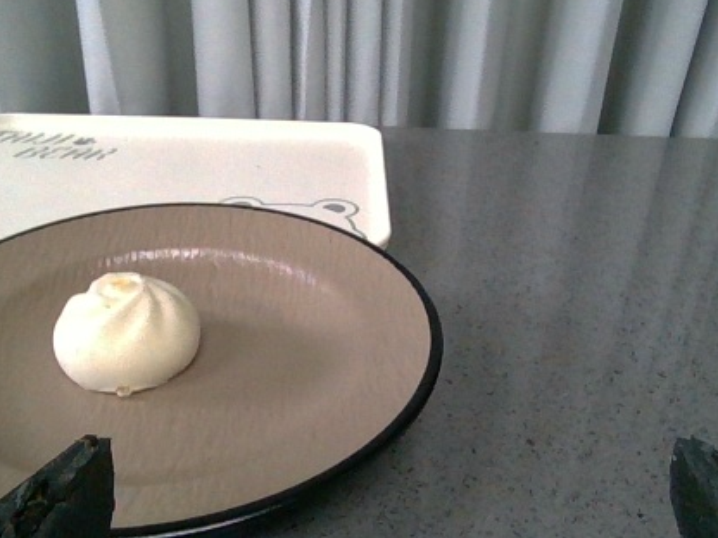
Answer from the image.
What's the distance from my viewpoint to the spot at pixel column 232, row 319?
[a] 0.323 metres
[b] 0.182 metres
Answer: [a] 0.323 metres
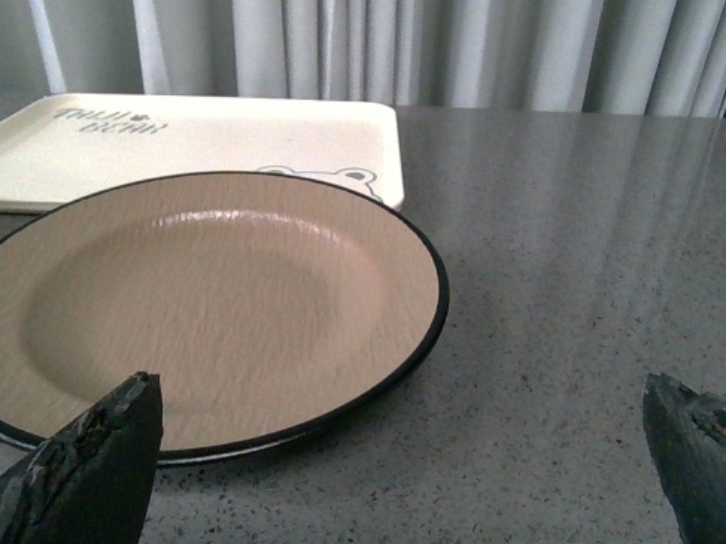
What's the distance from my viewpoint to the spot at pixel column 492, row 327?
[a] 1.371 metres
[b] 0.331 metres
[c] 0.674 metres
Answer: [b] 0.331 metres
